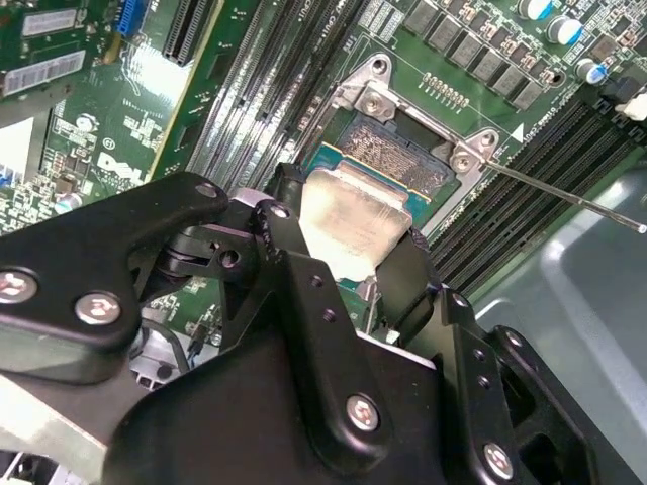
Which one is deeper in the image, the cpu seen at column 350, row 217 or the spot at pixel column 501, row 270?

The spot at pixel column 501, row 270 is farther.

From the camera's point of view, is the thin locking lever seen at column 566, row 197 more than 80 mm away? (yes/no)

Yes

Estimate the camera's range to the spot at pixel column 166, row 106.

Estimated at 165 mm.

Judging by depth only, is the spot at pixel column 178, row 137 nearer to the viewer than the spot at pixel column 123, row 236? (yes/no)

No

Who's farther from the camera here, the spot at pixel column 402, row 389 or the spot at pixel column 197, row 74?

Looks like the spot at pixel column 197, row 74.

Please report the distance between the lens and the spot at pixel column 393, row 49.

That's 149 mm.

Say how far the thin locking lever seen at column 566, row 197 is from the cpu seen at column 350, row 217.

~71 mm

